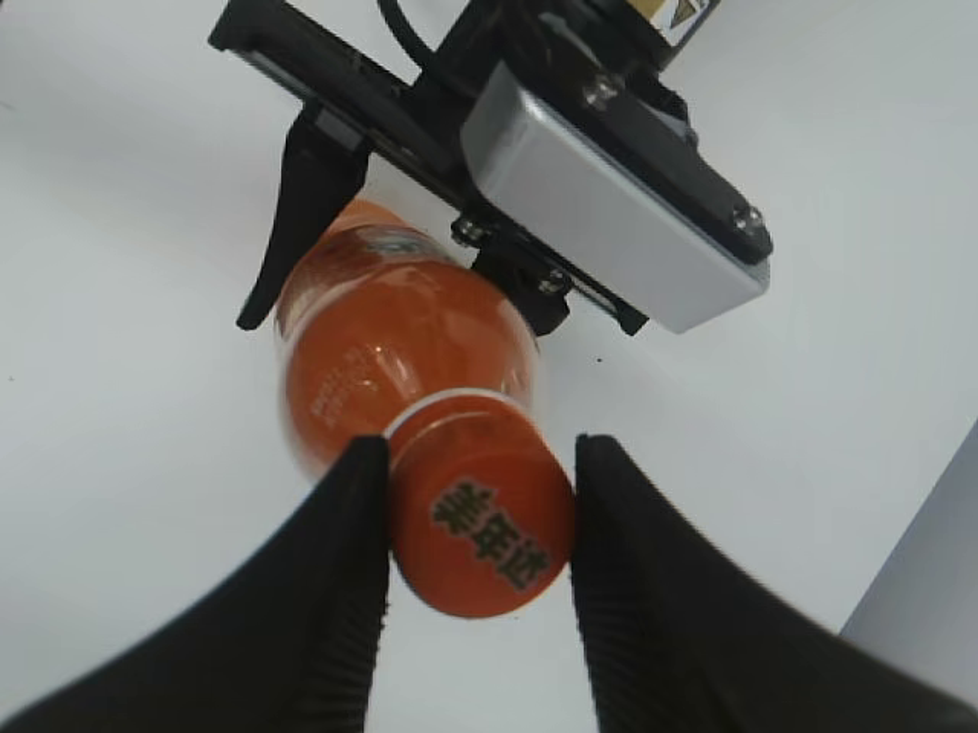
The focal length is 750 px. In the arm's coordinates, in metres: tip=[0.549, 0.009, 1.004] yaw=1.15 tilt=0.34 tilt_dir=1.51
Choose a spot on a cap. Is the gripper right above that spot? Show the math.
Cap: pixel (482, 521)
Spot straight below the gripper: (485, 497)
Gap right in the image ≈ -0.004 m
Gap up in the image ≈ 0.002 m
Image right, in the arm's axes = (cos(yaw), sin(yaw)) = (cos(1.15), sin(1.15)) = (0.408, 0.913)
Image up, in the arm's axes = (-sin(yaw), cos(yaw)) = (-0.913, 0.408)
Move = gap right × image right + gap up × image up = -0.004 × (0.408, 0.913) + 0.002 × (-0.913, 0.408) = (-0.003, -0.003) m
Target = tip + move = (0.549, 0.009) + (-0.003, -0.003) = (0.546, 0.006) m
Distance to move = √((-0.003)² + (-0.003)²) = 0.004 m
Lined up (within 0.02 m)? 0.004 < 0.02, so yes
